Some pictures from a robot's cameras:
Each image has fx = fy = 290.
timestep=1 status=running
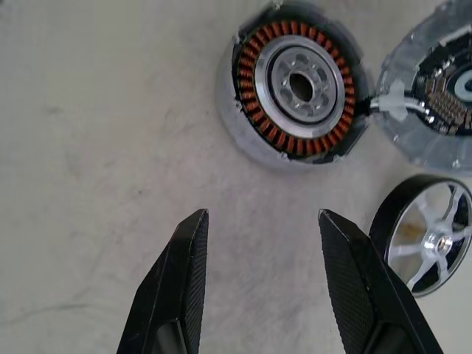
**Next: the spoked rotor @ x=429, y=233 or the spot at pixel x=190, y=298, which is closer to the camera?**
The spot at pixel x=190, y=298

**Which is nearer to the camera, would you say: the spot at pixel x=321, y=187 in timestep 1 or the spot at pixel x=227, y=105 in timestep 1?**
The spot at pixel x=227, y=105 in timestep 1

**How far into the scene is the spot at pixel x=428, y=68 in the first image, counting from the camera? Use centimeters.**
About 13.8cm

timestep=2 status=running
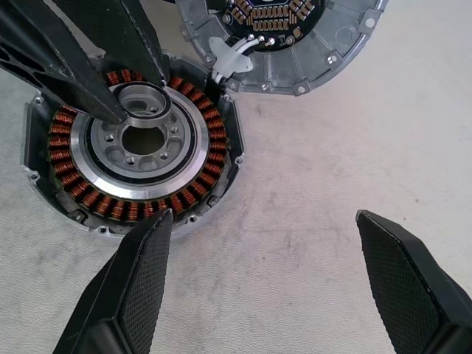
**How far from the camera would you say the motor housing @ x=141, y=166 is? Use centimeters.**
About 11.2cm

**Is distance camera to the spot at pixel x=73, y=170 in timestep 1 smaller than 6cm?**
Nope

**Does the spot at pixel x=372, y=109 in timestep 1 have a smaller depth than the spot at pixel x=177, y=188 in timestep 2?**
Nope

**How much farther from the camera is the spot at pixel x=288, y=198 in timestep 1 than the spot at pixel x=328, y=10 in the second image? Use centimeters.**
7.8cm

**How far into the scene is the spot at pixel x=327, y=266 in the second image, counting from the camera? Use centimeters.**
About 12.9cm

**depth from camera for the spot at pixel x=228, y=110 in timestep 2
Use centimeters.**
About 12.3cm

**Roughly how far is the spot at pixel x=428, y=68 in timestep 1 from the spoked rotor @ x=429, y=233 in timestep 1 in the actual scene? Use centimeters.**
About 10.6cm

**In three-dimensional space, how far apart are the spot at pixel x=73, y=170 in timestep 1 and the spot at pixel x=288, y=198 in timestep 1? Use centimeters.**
About 11.4cm

